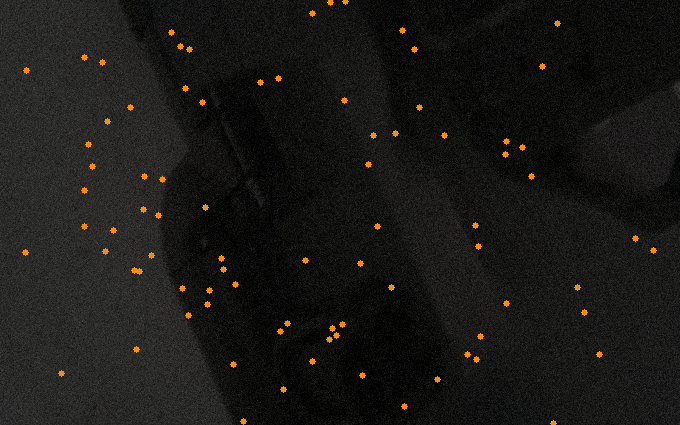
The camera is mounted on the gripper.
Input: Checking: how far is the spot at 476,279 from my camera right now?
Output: 126 mm.
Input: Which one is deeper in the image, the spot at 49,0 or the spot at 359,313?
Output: The spot at 49,0.
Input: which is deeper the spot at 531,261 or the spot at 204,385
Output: The spot at 204,385.
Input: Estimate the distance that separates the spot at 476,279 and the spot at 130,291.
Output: 114 mm.
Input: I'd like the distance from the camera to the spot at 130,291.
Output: 188 mm.
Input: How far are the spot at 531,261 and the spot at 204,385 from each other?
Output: 112 mm.
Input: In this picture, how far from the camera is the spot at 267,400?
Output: 167 mm.
